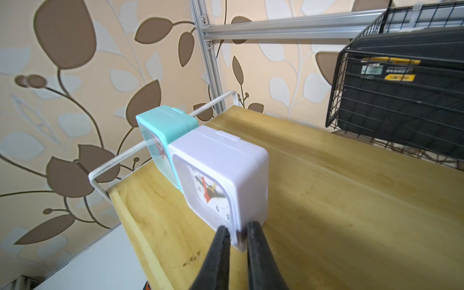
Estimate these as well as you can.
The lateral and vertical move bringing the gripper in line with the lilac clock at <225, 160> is 6 mm left and 40 mm up.
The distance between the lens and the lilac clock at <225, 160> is 88 mm.
